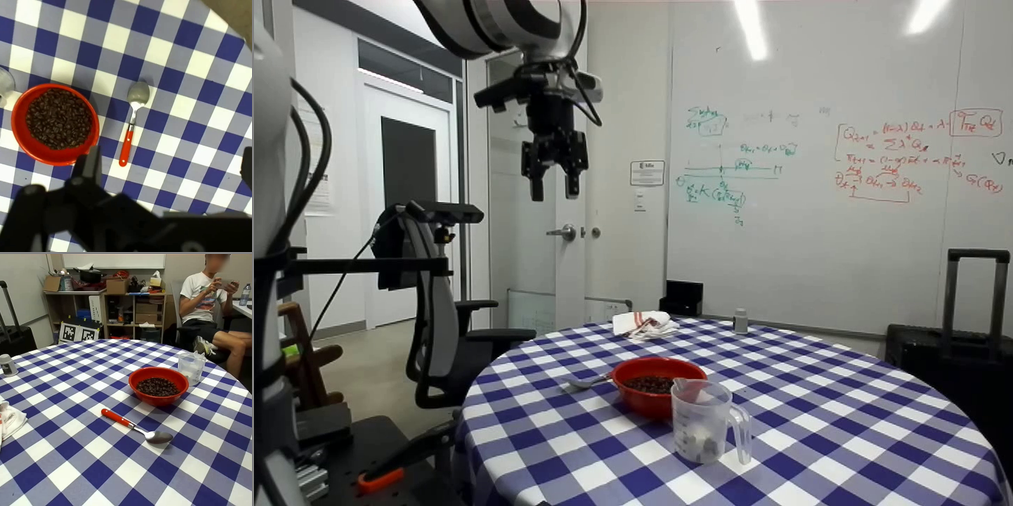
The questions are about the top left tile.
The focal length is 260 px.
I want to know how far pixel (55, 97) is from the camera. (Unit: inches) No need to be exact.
19

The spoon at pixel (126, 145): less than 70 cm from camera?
Yes.

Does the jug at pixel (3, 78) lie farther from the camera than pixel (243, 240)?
Yes.

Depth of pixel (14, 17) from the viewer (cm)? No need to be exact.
45

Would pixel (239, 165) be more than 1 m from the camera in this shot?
No.

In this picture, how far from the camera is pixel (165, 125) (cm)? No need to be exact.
52

